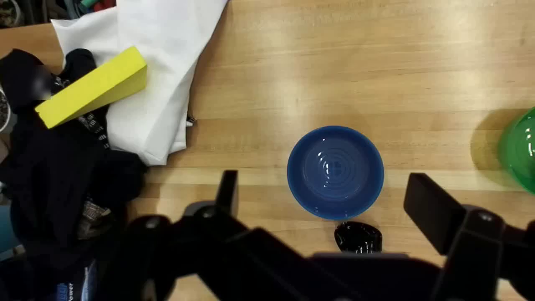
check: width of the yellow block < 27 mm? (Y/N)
N
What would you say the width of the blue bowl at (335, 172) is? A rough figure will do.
It measures about 120 mm.
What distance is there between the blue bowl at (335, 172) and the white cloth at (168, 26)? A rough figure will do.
I get 336 mm.
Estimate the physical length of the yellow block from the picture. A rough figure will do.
around 173 mm
